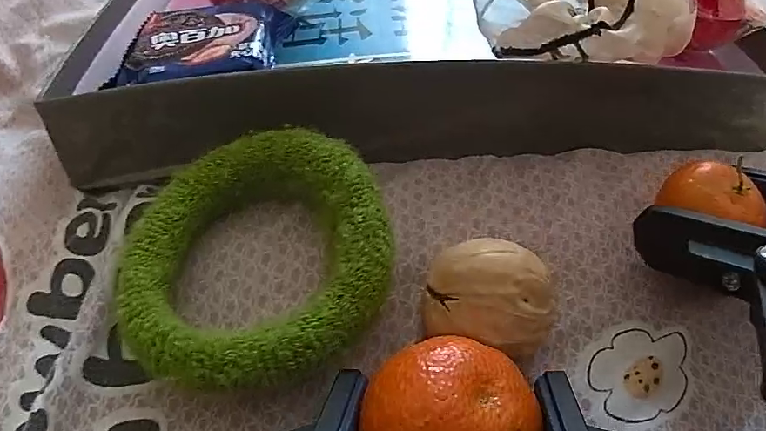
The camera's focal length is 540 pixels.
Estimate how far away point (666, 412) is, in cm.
13.1
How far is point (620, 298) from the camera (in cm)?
15.3
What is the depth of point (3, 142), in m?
0.17
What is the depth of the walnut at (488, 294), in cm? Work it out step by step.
Actual span ~ 3.4 cm
Edge pixels: (425, 277), (556, 313)
Span in the image = sqrt((556 - 425)**2 + (313 - 277)**2) = 136 px
Depth = focal length * actual span / span in the image = 540 * 3.4 / 136 = 13.5 cm
